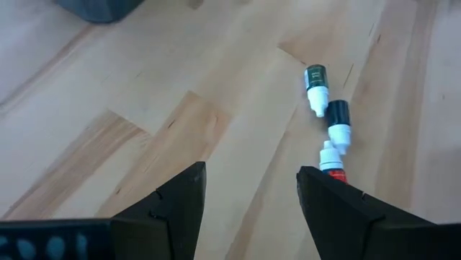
| required lateral move for the white cap at <318, 93> | right |
| left or right from the gripper to the small bottle at <315, 79> | right |
| forward reach from fingertips to the small bottle at <315, 79> (cm) | 12 |
